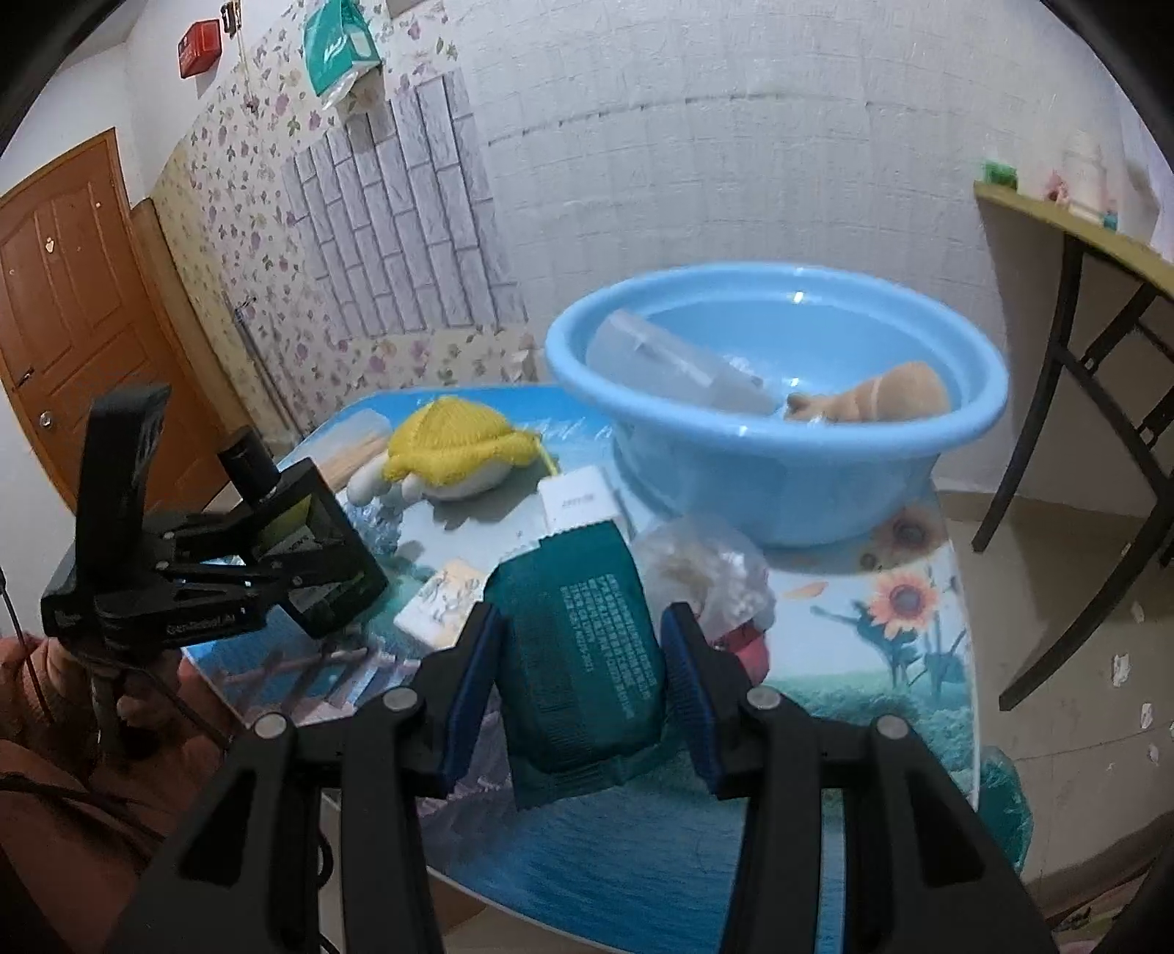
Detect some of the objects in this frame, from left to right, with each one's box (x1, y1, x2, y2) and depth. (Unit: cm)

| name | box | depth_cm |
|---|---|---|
| clear plastic bag | [343, 495, 404, 558] | 29.3 |
| yellow turtle plush toy | [347, 396, 549, 506] | 24.6 |
| white charger adapter | [538, 465, 630, 539] | 23.2 |
| light blue plastic basin | [546, 263, 1008, 547] | 16.1 |
| clear plastic container | [586, 310, 778, 415] | 17.8 |
| clear plastic bag | [631, 516, 775, 645] | 16.4 |

